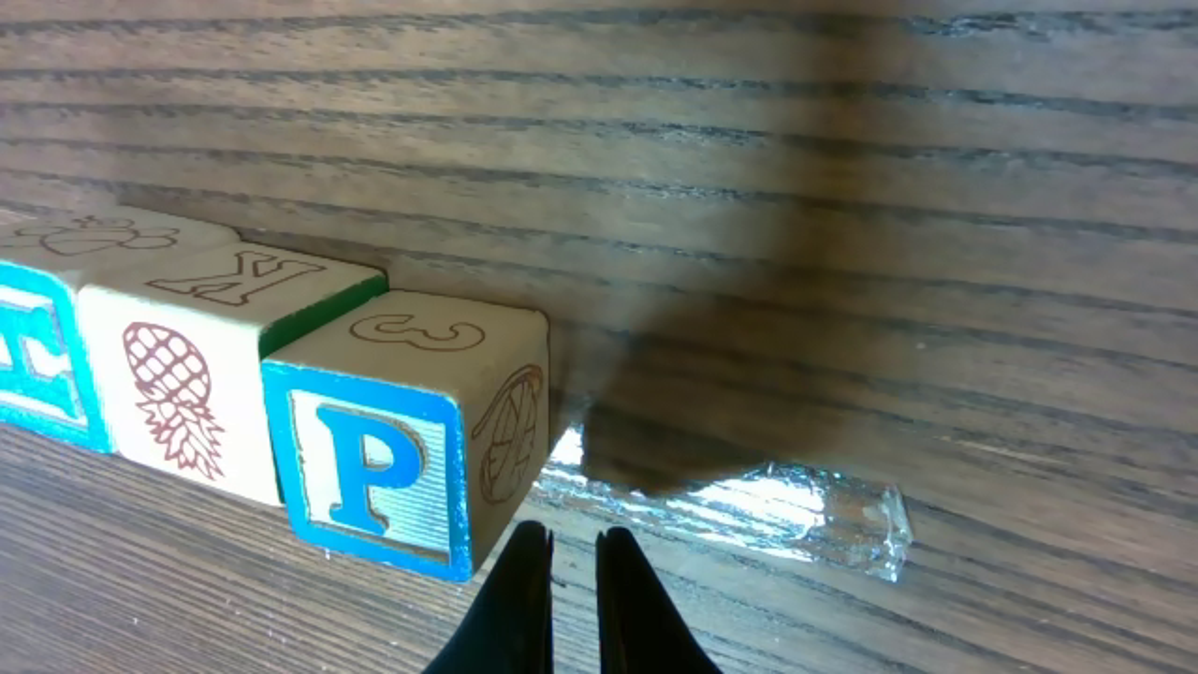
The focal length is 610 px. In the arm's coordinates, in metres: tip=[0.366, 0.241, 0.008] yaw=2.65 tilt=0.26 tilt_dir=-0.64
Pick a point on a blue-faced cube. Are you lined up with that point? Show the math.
Blue-faced cube: at (29, 352)
Where the gripper would land: (615, 498)
Offset right in the image ≈ -0.085 m
Offset up in the image ≈ 0.031 m
Image right, in the arm's axes = (cos(yaw), sin(yaw)) = (cos(2.65), sin(2.65)) = (-0.882, 0.472)
Image up, in the arm's axes = (-sin(yaw), cos(yaw)) = (-0.472, -0.882)
Move = offset right × image right + offset up × image up = -0.085 × (-0.882, 0.472) + 0.031 × (-0.472, -0.882) = (0.060, -0.067) m
Goal = tip + move = (0.366, 0.241) + (0.060, -0.067) = (0.426, 0.174) m
Length of the move = √(0.060² + (-0.067)²) = 0.090 m
Lined up (within 0.02 m)? 0.090 ≥ 0.02, so no
